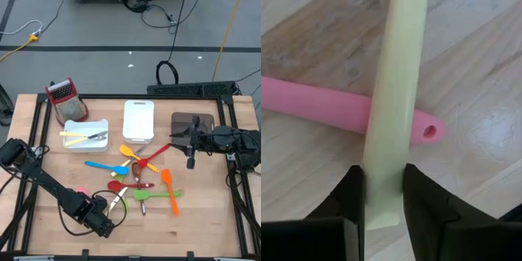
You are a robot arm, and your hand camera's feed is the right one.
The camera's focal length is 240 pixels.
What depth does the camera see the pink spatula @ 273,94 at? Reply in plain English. From where the picture was taken, the pink spatula @ 273,94 is about 3.3in away.
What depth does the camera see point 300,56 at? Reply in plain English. From where the picture was taken, point 300,56 is about 3.5in away.
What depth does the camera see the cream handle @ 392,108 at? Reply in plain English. From where the picture was taken, the cream handle @ 392,108 is about 3.6in away.
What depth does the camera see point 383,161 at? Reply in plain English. From where the picture was taken, point 383,161 is about 3.7in away.
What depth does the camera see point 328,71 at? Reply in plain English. From where the picture was taken, point 328,71 is about 3.7in away.
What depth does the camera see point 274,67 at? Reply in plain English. From where the picture was taken, point 274,67 is about 3.4in away.
